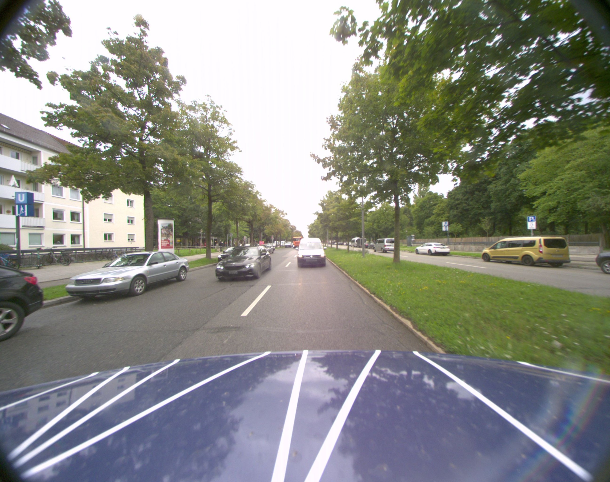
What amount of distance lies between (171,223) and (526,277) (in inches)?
1044

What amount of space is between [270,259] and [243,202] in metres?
7.84

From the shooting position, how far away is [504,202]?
3751 centimetres

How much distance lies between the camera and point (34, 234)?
23.3 meters

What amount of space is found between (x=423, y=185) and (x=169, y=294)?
481 inches

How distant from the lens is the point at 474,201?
45743mm

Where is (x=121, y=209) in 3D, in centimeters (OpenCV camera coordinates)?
(-2970, -549, 3451)

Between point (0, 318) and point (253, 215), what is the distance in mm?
21802

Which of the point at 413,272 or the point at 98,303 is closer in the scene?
the point at 98,303

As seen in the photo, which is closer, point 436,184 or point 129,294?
point 129,294

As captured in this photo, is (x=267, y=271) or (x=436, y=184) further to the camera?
(x=267, y=271)

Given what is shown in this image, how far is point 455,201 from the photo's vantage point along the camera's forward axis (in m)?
48.2

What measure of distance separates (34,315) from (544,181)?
1709 inches

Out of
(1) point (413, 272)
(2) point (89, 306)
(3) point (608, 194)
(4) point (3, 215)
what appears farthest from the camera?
(4) point (3, 215)

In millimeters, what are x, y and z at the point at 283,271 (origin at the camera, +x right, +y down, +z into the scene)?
(-1313, 1616, 12392)

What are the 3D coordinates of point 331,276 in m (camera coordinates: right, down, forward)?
(1.16, 1.56, 10.02)

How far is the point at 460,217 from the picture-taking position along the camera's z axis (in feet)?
158

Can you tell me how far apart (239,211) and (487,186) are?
1990 inches

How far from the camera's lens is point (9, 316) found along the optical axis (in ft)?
12.7

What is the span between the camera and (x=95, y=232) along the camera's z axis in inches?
1183

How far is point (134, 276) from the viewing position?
689cm

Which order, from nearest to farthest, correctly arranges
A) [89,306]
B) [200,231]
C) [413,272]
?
[89,306]
[413,272]
[200,231]

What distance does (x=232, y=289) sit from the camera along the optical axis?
7.97 meters
